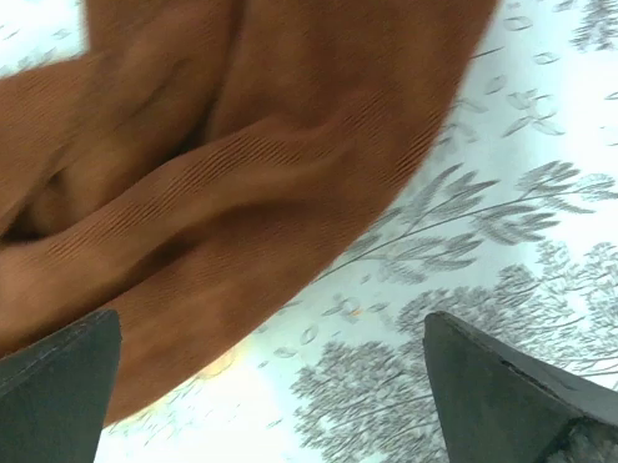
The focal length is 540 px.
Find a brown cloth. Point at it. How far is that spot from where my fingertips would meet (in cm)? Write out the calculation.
Where the fingertips would meet: at (270, 320), depth ~ 14.9 cm
Brown cloth: at (149, 181), depth ~ 18.6 cm
Ahead = object depth - fingertip depth = 18.6 - 14.9 = 3.7 cm
Right of the fingertips ~ -4.2 cm
Down from the fingertips ~ -4.3 cm
Distance = sqrt(ahead**2 + right**2 + down**2) = sqrt(3.7**2 + (-4.2)**2 + (-4.3)**2) = 7.1 cm
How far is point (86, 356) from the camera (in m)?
0.12
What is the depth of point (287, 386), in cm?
22.0
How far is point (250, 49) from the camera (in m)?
0.19
